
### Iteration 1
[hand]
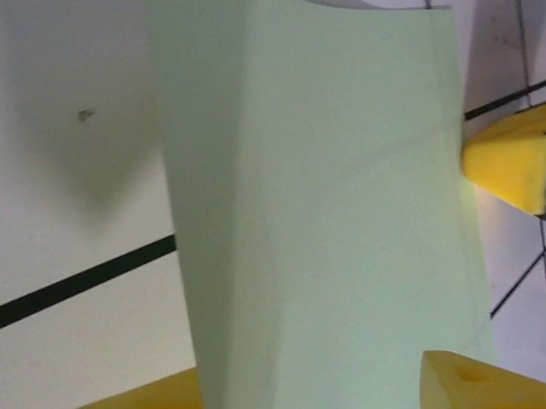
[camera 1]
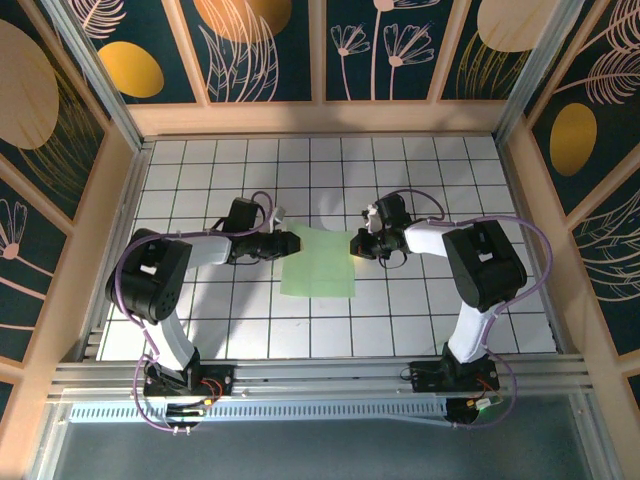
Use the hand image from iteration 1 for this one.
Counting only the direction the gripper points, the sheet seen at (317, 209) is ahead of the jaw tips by 5.9 cm.

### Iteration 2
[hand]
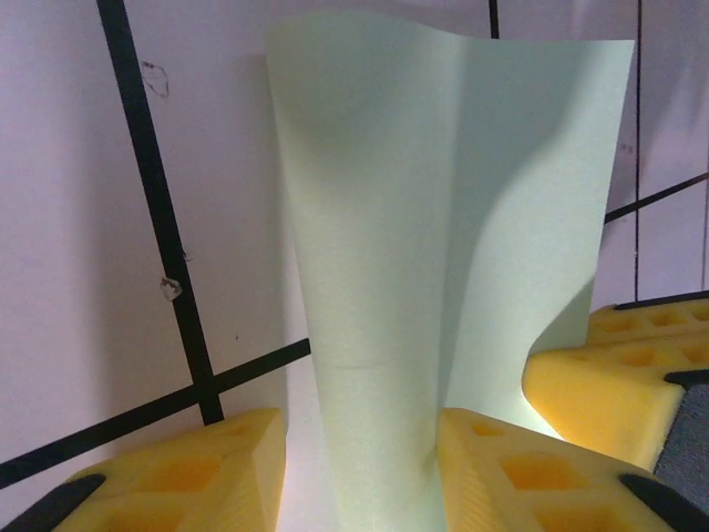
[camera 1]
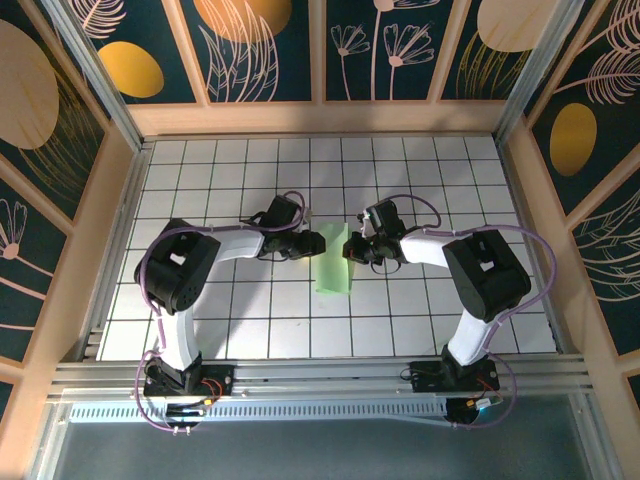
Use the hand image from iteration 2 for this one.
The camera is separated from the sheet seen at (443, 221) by 10.3 cm.
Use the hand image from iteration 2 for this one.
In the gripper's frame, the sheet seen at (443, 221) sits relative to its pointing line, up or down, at 3.7 cm up.
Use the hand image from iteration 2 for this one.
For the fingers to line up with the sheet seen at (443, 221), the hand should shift 2.0 cm to the right.
